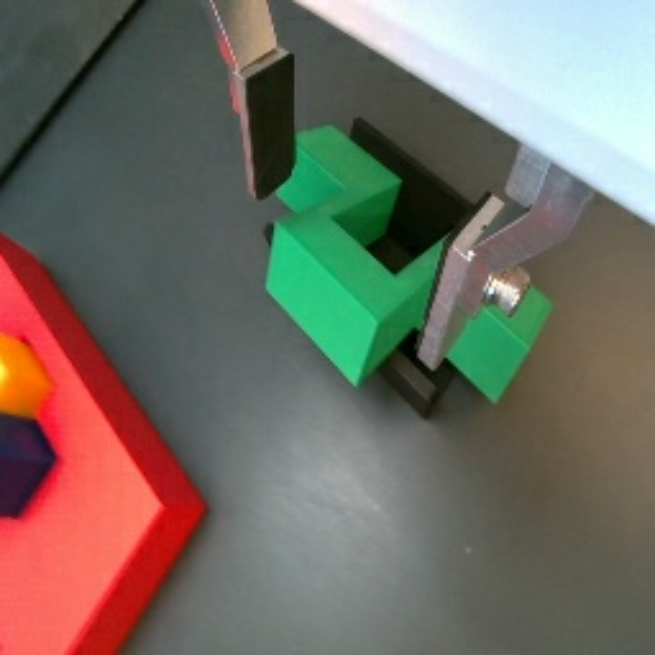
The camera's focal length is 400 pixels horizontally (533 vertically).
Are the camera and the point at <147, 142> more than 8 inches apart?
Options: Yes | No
Yes

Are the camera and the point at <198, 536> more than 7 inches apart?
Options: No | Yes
Yes

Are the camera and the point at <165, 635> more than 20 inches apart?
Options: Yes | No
No

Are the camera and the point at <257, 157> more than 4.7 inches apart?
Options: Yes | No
Yes

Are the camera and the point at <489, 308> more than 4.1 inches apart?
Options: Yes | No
Yes

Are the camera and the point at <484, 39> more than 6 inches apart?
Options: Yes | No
No

